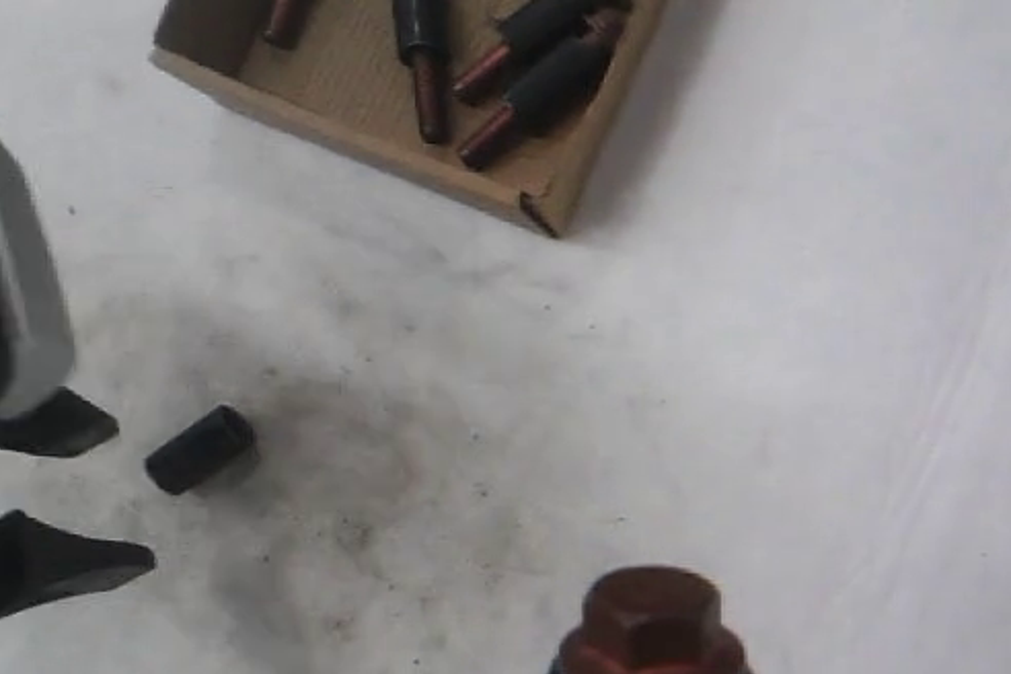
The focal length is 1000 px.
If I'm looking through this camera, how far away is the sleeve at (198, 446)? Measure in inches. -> 14.1 in
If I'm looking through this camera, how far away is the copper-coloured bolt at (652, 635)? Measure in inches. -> 4.0 in
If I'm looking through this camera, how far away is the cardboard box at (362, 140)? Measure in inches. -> 13.3 in
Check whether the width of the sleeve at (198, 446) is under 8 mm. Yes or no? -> no
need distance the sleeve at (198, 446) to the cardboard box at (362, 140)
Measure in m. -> 0.122 m
